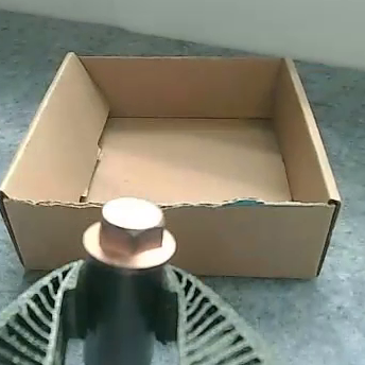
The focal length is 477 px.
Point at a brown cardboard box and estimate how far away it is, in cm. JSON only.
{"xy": [242, 238], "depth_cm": 21.6}
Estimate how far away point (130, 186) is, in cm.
30.1
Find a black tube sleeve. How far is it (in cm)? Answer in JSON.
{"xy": [119, 333], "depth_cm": 11.1}
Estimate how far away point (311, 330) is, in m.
0.219
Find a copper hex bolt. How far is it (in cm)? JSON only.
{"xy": [127, 236], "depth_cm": 10.3}
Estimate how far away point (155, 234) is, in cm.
10.4
